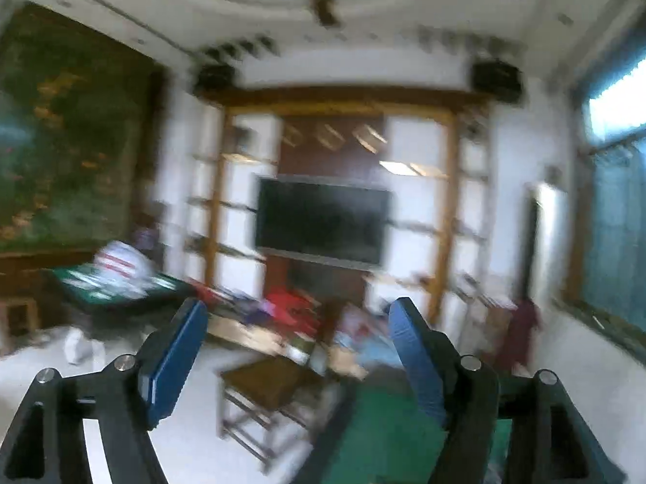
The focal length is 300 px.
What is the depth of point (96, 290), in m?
1.262
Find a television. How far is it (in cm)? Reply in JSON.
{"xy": [323, 222], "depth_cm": 235.6}
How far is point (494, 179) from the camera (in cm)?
192.6
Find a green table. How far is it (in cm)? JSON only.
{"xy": [381, 445], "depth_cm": 52.4}
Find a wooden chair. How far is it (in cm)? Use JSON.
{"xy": [270, 387], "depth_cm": 115.0}
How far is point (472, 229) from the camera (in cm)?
200.4
